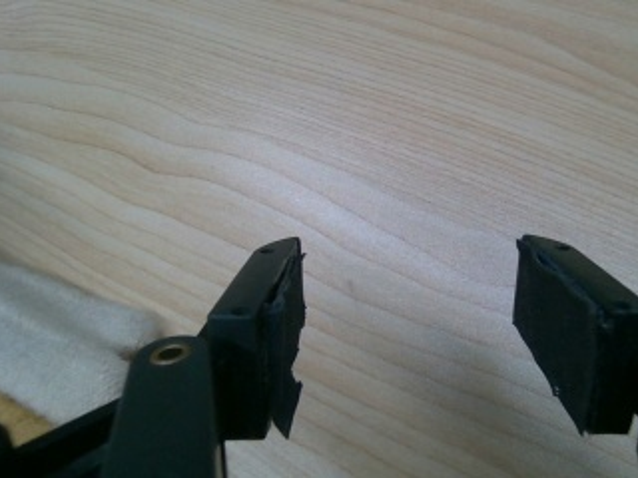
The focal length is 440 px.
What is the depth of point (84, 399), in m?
0.11
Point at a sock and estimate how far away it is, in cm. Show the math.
Pixel: (32, 339)
Edges: (19, 401), (59, 284)
Size in pixels = √((59 − 19)² + (401 − 284)²) = 124 px
Actual size ≈ 3.9 cm
Distance = focal length × actual size ÷ size in pixels = 440 × 3.9 ÷ 124 = 13.8 cm
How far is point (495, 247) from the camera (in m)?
0.14
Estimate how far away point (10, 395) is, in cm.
13.4
